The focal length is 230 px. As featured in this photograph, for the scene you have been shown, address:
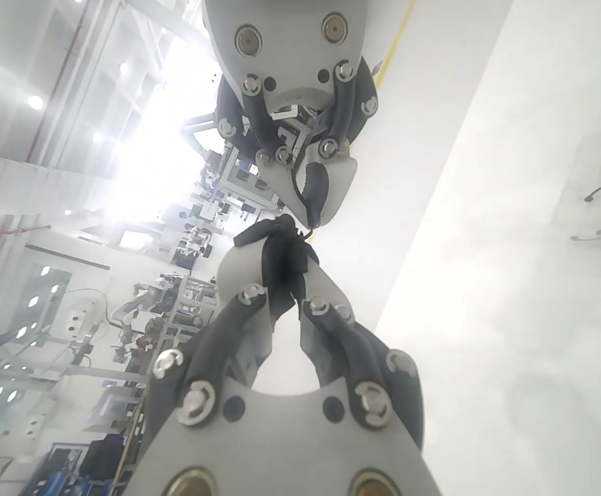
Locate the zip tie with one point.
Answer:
(306, 232)

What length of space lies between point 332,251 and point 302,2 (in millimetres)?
1754

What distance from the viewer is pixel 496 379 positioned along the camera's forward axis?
25.7 cm

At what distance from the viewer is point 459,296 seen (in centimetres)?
31.7

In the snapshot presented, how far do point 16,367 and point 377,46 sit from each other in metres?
5.595

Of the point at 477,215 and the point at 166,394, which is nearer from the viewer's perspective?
the point at 166,394

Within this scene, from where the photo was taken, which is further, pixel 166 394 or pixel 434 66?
pixel 434 66

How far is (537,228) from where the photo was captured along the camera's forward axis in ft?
0.900

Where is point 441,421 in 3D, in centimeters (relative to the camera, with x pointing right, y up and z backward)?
(16.2, -20.1, -28.3)

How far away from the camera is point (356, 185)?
1.845 m

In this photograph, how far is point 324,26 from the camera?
0.332 ft

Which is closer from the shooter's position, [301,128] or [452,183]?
[452,183]

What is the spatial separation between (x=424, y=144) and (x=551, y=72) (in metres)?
1.204

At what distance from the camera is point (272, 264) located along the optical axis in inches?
4.55

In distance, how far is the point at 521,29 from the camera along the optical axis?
14.74 inches

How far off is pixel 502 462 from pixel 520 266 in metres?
0.194

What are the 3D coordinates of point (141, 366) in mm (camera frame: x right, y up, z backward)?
(-2480, -1829, -3481)

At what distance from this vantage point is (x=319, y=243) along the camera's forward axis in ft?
6.630
